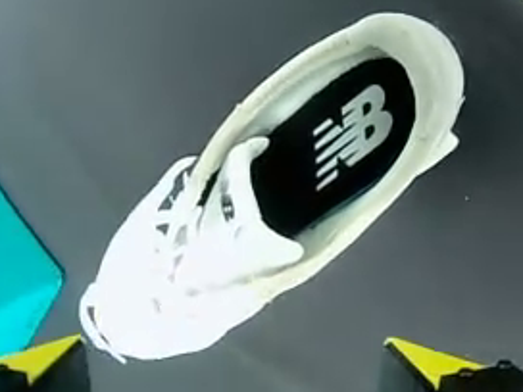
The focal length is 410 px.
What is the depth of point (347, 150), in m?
0.204
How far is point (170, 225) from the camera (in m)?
0.214
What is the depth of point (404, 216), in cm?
23.9
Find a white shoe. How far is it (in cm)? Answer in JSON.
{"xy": [181, 256], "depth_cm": 20.5}
